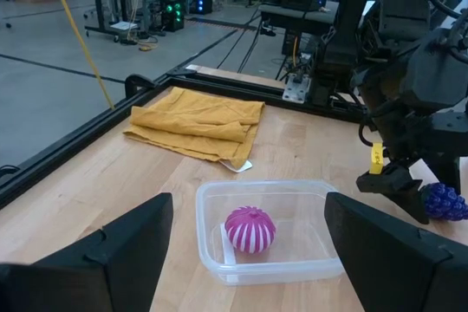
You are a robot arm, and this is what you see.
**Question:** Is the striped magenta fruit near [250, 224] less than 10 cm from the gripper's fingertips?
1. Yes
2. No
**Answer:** 2

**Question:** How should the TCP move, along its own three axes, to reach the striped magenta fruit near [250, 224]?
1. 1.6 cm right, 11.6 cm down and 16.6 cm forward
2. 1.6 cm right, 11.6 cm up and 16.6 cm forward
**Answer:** 1

